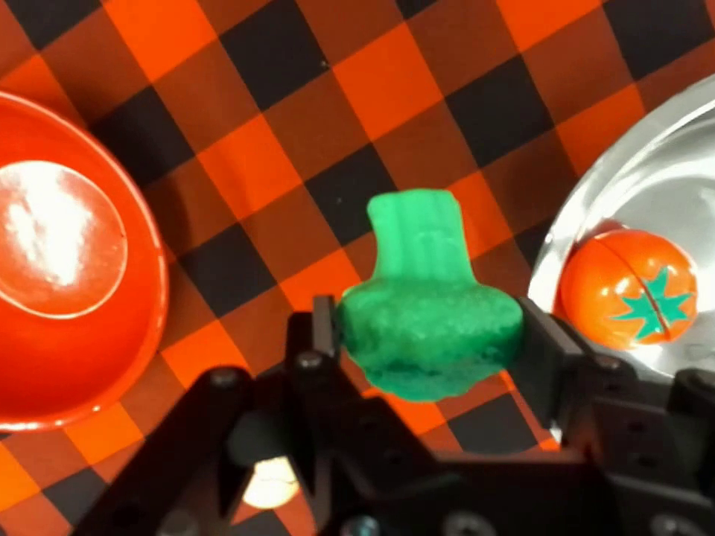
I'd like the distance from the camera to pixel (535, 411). 14.8 centimetres.
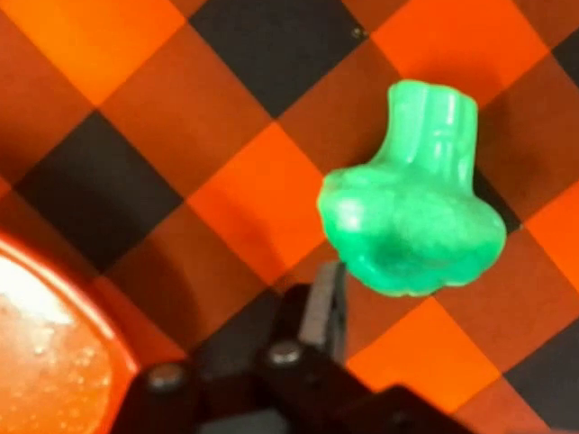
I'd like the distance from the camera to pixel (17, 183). 24.3 centimetres.
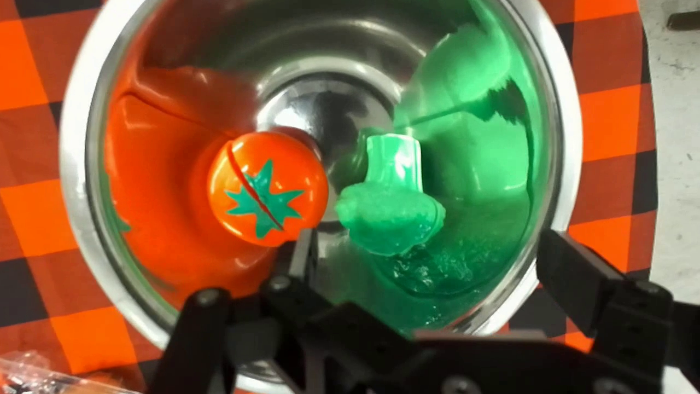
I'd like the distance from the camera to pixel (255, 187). 20.4 centimetres.
